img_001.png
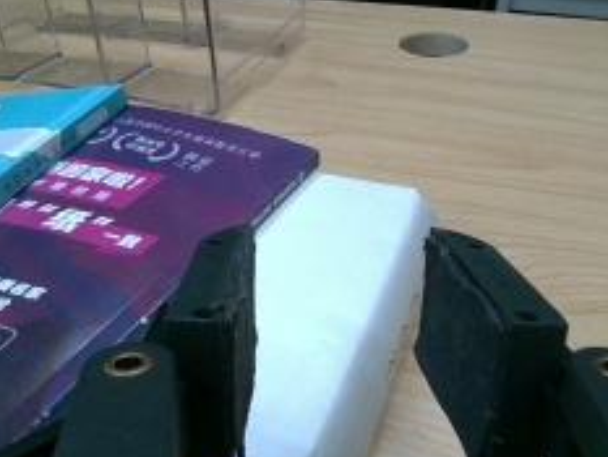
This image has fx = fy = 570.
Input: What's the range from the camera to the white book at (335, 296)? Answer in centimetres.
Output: 16.3
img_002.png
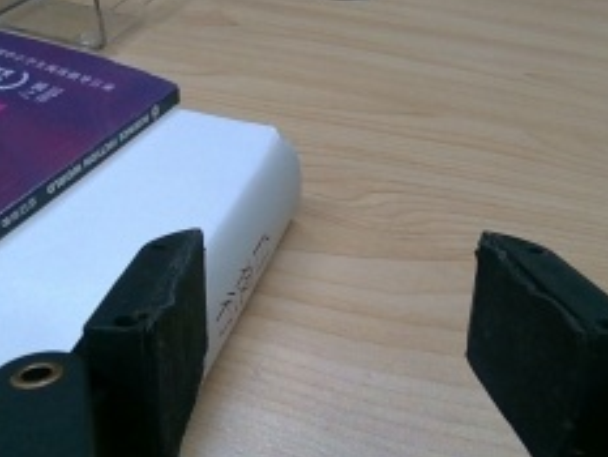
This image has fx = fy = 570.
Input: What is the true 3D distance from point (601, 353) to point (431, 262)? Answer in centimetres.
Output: 13.5
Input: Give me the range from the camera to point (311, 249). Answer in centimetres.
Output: 20.7
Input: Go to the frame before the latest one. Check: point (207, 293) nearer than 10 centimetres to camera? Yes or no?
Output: yes
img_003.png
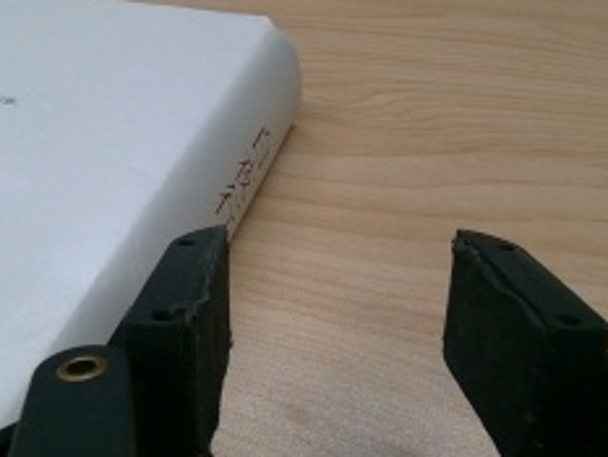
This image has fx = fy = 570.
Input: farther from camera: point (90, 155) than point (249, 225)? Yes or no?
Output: no
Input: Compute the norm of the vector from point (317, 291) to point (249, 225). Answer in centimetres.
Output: 3.2
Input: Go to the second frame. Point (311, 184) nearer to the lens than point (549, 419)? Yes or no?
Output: no
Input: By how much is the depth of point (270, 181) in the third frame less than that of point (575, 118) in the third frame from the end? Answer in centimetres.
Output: 13.9
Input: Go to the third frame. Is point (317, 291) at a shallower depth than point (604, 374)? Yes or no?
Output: no
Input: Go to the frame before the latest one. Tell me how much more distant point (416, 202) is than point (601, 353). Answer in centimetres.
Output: 16.0
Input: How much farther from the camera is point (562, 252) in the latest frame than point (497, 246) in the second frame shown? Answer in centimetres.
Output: 6.6
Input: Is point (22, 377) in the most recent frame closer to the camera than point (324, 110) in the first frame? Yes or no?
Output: yes
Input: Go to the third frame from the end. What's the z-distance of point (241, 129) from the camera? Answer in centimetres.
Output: 23.0
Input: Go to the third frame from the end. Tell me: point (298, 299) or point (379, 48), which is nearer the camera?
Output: point (298, 299)
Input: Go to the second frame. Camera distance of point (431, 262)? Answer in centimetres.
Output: 20.5
